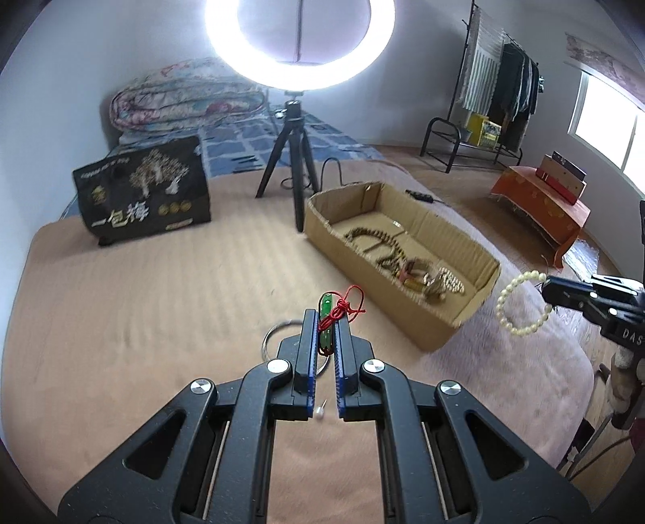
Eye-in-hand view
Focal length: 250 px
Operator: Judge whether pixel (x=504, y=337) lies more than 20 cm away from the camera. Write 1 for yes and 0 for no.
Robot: 1
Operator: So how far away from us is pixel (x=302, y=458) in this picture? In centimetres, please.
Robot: 16.1
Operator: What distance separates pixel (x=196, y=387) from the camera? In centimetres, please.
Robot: 6.4
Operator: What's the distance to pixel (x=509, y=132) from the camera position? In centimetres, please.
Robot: 171.4
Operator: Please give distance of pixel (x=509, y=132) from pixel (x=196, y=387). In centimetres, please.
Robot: 279.0
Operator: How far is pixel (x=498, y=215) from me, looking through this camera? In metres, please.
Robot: 1.288
